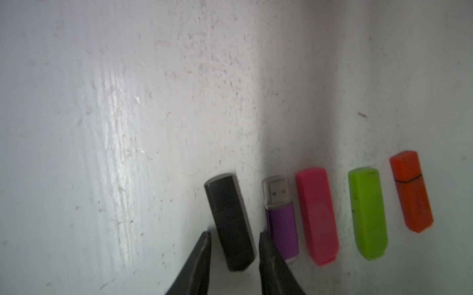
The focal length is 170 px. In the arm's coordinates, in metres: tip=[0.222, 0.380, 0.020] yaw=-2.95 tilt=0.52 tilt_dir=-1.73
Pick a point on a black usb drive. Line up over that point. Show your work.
Black usb drive: pixel (229, 222)
Going straight down, the gripper lands at: (235, 240)
Error right in the picture ≈ -0.004 m
Error up in the picture ≈ 0.011 m
Picture right, in the arm's axes = (cos(yaw), sin(yaw)) = (cos(-2.95), sin(-2.95)) = (-0.982, -0.190)
Picture up, in the arm's axes = (-sin(yaw), cos(yaw)) = (0.190, -0.982)
Move = error right × picture right + error up × picture up = -0.004 × (-0.982, -0.190) + 0.011 × (0.190, -0.982) = (0.006, -0.010) m
New position = tip + move = (0.222, 0.380) + (0.006, -0.010) = (0.228, 0.370) m
Distance to move = √(0.006² + (-0.010)²) = 0.012 m
Lined up to begin with (within 0.02 m)? 0.012 < 0.02, so yes
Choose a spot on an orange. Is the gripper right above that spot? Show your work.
Orange: pixel (411, 190)
Going straight down, the gripper lands at: (235, 240)
Error right in the picture ≈ 0.126 m
Error up in the picture ≈ 0.022 m
Picture right, in the arm's axes = (cos(yaw), sin(yaw)) = (cos(-2.95), sin(-2.95)) = (-0.982, -0.190)
Picture up, in the arm's axes = (-sin(yaw), cos(yaw)) = (0.190, -0.982)
Move = error right × picture right + error up × picture up = 0.126 × (-0.982, -0.190) + 0.022 × (0.190, -0.982) = (-0.120, -0.046) m
New position = tip + move = (0.222, 0.380) + (-0.120, -0.046) = (0.102, 0.334) m
Distance to move = √((-0.120)² + (-0.046)²) = 0.129 m
Lined up (within 0.02 m)? 0.129 ≥ 0.02, so no
